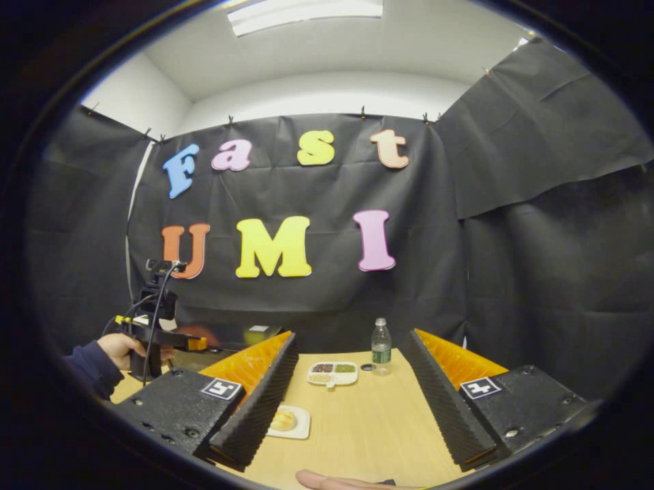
in the picture how much farther away the spot at (280, 167) is than the spot at (473, 188)
Answer in a sentence. The spot at (280, 167) is 0.253 m farther back.
Report the point-to-point distance between the spot at (218, 308) and the divided snack dish at (332, 373). Answer in a sentence. They're about 0.623 m apart.
How far apart are the spot at (428, 150) and the spot at (236, 184) in real space, point to point? Answer in a sentence. My estimate is 1.061 m.
How far does the camera sit from the divided snack dish at (332, 373)? Answer in a sentence. The camera is 0.578 m from the divided snack dish at (332, 373).
Along the viewing direction, how far away is the spot at (428, 150)? Answer in a sentence. The depth is 1.035 m.
Can you tell me which is farther away, the spot at (398, 99) or the spot at (218, 308)? Answer in a sentence. The spot at (398, 99) is deeper.
Range to the spot at (236, 184)? Tell me briefly. 1.005 m, roughly.
How much distance separates the camera from the spot at (432, 263)? Answer in a sentence. That's 0.917 m.
